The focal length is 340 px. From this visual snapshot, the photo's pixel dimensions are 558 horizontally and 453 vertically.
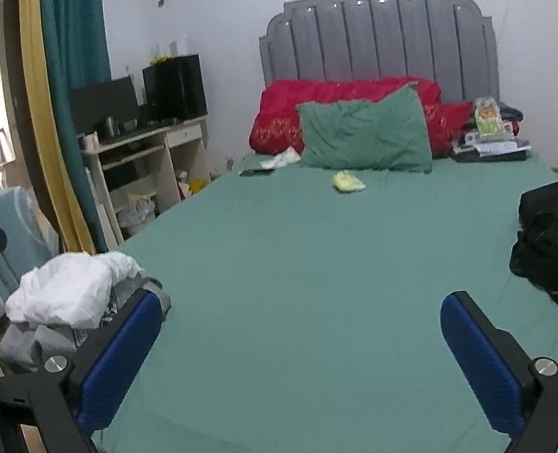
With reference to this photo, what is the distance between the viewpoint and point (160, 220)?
115.1 cm

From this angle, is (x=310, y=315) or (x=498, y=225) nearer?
(x=310, y=315)

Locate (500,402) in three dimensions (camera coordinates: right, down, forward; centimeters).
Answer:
(5.6, 4.8, 6.4)

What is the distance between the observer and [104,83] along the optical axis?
70.17 inches

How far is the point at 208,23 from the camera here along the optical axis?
6.475 feet

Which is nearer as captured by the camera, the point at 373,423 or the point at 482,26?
the point at 373,423

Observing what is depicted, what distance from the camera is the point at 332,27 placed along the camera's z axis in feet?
5.625

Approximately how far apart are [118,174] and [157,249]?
4.481 ft

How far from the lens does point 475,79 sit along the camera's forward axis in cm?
155.3

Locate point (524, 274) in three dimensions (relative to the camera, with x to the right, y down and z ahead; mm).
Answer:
(493, 109, 540)

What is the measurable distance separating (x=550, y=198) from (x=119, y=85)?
2297 millimetres

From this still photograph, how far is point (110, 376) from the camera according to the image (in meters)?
0.076

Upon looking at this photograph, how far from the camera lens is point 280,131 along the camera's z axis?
1.658m

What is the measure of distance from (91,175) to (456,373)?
1871 mm

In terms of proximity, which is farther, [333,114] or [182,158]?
[182,158]

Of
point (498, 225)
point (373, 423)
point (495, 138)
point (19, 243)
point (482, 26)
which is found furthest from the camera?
point (482, 26)

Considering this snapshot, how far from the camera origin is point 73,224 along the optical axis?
1618 millimetres

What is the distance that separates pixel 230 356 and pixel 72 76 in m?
1.968

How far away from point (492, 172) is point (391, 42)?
3.460 ft

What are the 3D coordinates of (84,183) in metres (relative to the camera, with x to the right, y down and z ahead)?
(-1.065, -0.211, 1.593)

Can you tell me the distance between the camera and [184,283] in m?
0.755

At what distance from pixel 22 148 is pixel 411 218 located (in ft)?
6.537

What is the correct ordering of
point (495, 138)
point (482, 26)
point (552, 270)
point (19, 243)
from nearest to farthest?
1. point (552, 270)
2. point (19, 243)
3. point (495, 138)
4. point (482, 26)
